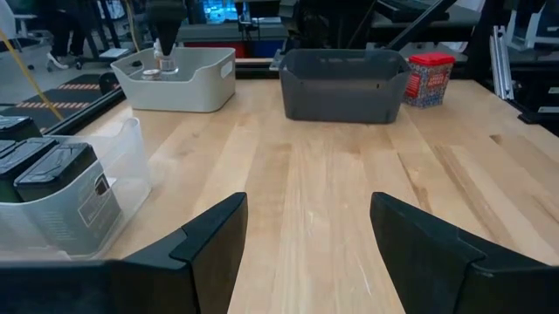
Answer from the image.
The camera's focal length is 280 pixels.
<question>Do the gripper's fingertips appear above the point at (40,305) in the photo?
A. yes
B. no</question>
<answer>A.</answer>
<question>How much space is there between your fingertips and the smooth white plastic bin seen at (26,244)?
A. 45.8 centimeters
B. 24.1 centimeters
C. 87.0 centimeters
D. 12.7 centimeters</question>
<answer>B.</answer>
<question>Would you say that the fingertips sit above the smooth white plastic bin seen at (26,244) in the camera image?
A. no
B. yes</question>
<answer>B.</answer>
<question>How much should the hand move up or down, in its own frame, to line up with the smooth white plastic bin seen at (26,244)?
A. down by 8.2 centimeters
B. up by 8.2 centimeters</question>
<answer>A.</answer>
